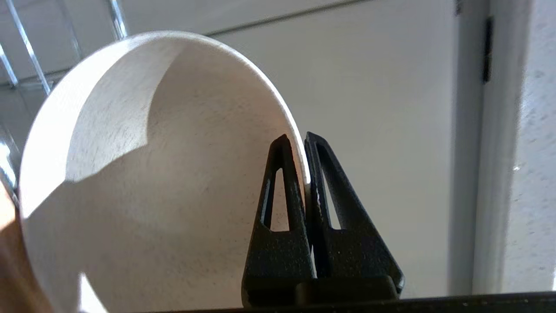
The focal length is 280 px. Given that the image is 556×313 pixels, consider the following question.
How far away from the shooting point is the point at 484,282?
26.2 cm

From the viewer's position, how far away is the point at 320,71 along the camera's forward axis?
9.55 inches

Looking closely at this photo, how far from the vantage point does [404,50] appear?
8.58 inches

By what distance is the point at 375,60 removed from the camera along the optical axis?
227mm

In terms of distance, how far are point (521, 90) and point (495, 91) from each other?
0.055 ft

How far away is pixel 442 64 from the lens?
8.41 inches

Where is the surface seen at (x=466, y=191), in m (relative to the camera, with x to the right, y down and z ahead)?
(0.164, 0.028, 0.244)

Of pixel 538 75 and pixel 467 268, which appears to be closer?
pixel 538 75

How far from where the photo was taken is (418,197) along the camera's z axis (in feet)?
0.85

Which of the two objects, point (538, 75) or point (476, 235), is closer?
point (538, 75)

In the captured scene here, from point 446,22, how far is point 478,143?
0.10m

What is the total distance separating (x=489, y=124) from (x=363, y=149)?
0.10 meters

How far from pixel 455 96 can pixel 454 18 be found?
56 mm

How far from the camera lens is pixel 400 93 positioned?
0.23 metres

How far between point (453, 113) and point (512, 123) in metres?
0.04

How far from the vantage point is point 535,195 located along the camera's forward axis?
0.21m

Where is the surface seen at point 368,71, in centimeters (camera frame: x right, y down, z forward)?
(7.4, -7.2, 23.1)

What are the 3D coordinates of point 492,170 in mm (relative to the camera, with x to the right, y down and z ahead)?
(173, 9, 226)

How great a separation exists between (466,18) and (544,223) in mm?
167

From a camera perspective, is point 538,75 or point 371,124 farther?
point 371,124

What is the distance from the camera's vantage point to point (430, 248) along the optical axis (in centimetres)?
27.4
